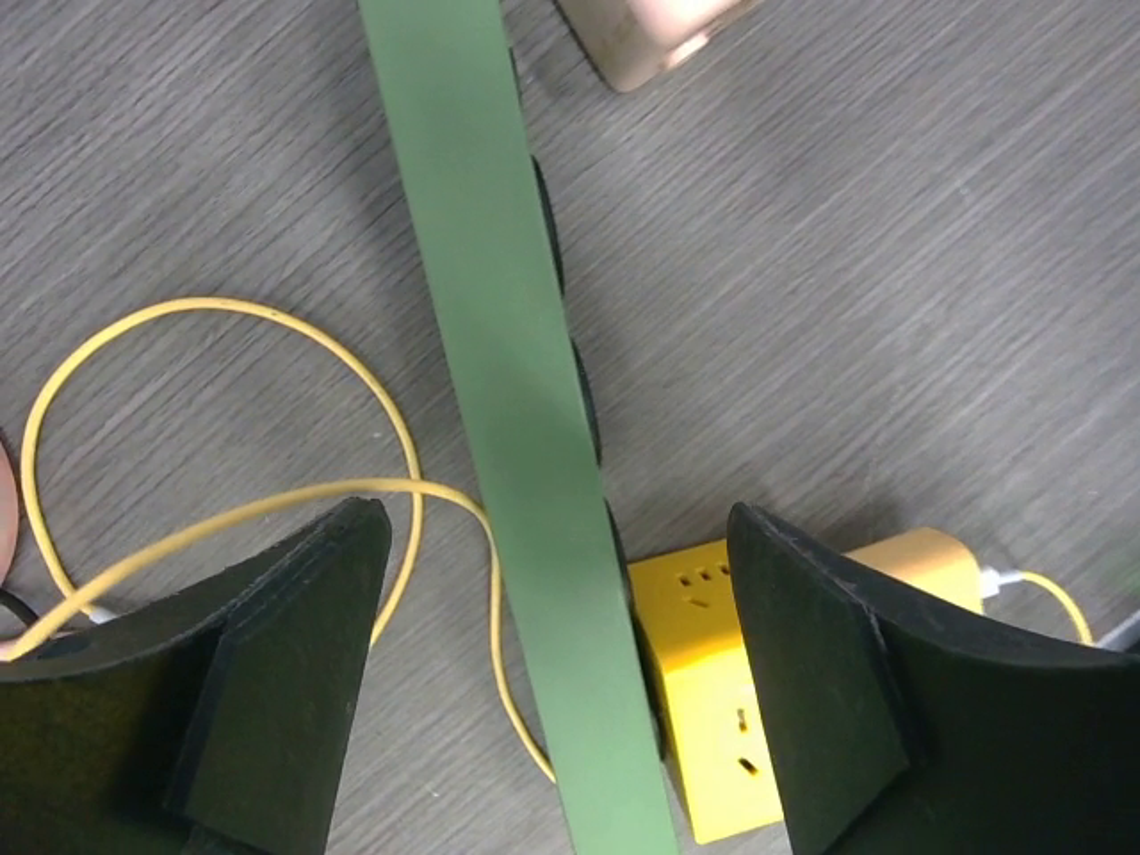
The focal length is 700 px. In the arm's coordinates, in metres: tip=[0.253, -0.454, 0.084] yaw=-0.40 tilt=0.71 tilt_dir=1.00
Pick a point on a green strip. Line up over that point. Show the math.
Green strip: at (440, 57)
Going straight down, the gripper lands at: (547, 499)
Error right in the image ≈ -0.021 m
Error up in the image ≈ 0.092 m
Image right, in the arm's axes = (cos(yaw), sin(yaw)) = (cos(-0.40), sin(-0.40)) = (0.921, -0.389)
Image up, in the arm's axes = (-sin(yaw), cos(yaw)) = (0.389, 0.921)
Move = error right × image right + error up × image up = -0.021 × (0.921, -0.389) + 0.092 × (0.389, 0.921) = (0.016, 0.093) m
Target = tip + move = (0.253, -0.454) + (0.016, 0.093) = (0.269, -0.361) m
Distance to move = √(0.016² + 0.093²) = 0.094 m
Lined up already (within 0.02 m)? 0.094 ≥ 0.02, so no
